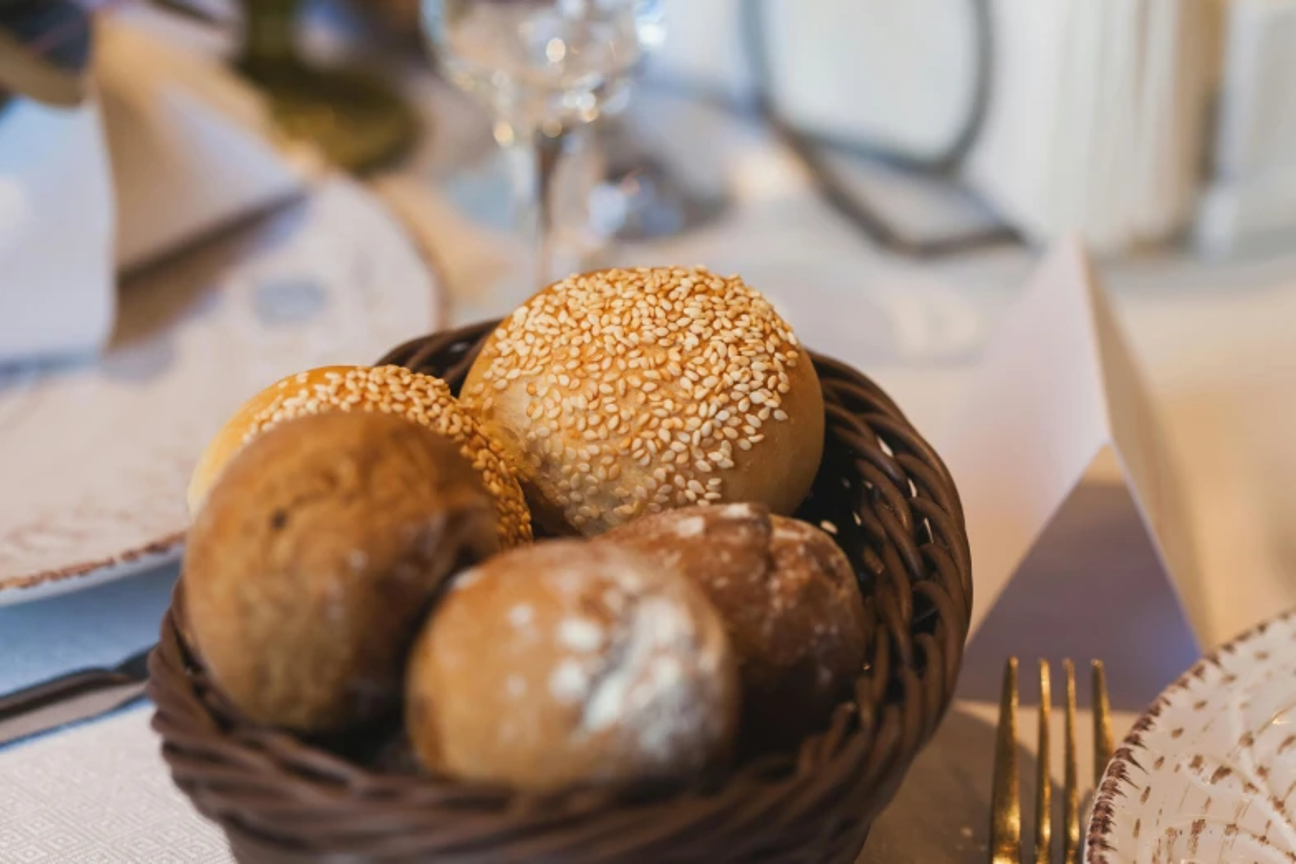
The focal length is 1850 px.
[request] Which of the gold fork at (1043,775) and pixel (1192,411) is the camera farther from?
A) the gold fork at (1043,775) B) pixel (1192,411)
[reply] B
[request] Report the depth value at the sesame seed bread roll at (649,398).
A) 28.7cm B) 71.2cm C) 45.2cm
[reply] C
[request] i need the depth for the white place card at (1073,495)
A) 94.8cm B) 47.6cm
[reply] B
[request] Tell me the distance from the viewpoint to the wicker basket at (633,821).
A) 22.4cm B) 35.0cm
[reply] B
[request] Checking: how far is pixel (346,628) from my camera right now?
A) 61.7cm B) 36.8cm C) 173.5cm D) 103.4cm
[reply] B
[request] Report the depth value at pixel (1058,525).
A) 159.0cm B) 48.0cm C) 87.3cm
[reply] B
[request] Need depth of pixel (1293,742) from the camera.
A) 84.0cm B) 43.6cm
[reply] B
